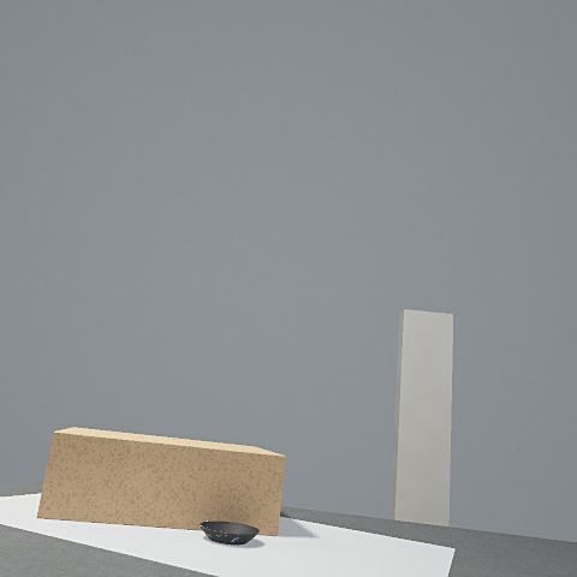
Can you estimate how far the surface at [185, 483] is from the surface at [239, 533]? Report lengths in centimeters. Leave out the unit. 7
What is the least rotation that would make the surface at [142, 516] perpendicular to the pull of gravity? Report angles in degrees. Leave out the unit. 90
